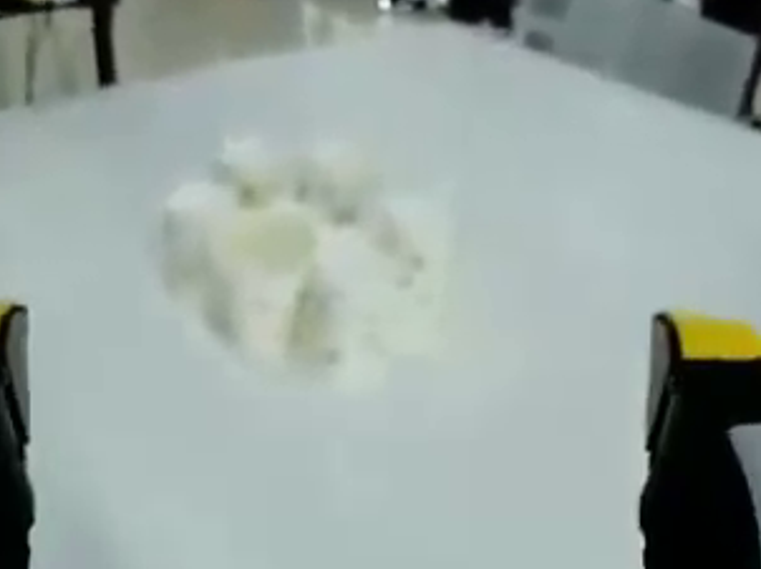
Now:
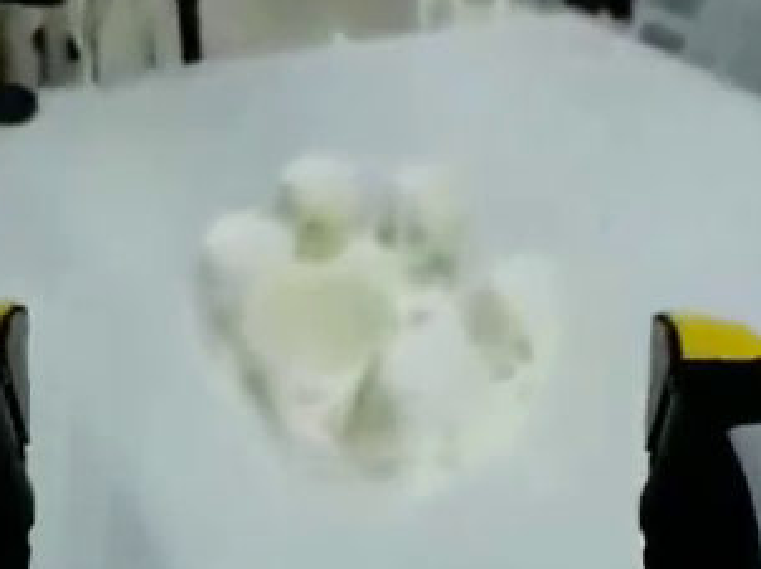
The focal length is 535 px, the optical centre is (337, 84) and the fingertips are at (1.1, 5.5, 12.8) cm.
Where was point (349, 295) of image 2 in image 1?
[286, 266]
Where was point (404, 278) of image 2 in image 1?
[332, 245]
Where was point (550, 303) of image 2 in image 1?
[461, 257]
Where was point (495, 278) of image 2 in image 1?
[412, 240]
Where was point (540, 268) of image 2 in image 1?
[453, 231]
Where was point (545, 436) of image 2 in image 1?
[464, 363]
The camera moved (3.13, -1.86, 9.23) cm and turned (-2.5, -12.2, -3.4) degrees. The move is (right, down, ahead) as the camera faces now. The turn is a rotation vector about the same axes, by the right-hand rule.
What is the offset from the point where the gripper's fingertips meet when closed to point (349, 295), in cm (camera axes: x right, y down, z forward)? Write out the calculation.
In image 1: (286, 266)
Lens distortion: too large to triangulate
Estimated depth ≈ 25.3 cm
Right of the camera ≈ 0.6 cm
Down from the camera ≈ 10.6 cm
From the fingertips = (right, down, depth) - fingertips = (0.6, 10.6, 25.3) - (1.1, 5.5, 12.8) = (-0.5, 5.1, 12.5) cm
Is that point where the fingertips would close? no
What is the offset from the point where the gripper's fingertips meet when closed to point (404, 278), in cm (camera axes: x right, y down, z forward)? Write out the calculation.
In image 1: (332, 245)
Lens distortion: too large to triangulate
Estimated depth ≈ 29.3 cm
Right of the camera ≈ 3.9 cm
Down from the camera ≈ 11.2 cm
From the fingertips = (right, down, depth) - fingertips = (3.9, 11.2, 29.3) - (1.1, 5.5, 12.8) = (2.8, 5.7, 16.5) cm
Is that point where the fingertips would close? no
